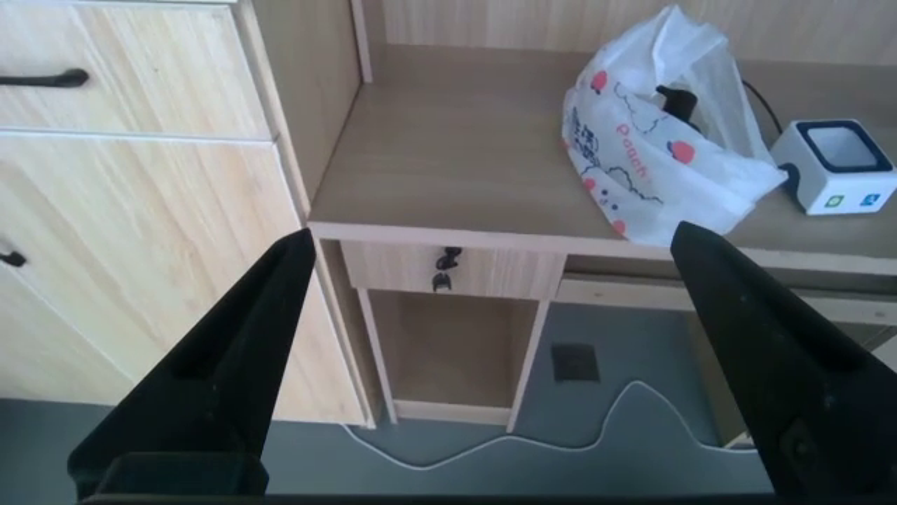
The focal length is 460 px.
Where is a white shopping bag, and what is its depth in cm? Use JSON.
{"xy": [667, 176], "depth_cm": 46.1}
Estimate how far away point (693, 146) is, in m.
0.444
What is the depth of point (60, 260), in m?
0.577
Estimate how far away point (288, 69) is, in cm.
42.7
